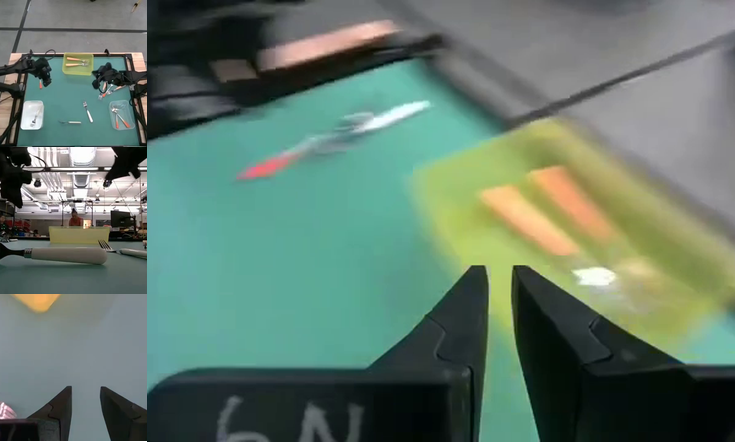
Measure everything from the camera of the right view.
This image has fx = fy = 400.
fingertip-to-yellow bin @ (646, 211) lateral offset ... Right: 16 cm
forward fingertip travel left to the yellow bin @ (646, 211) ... 27 cm
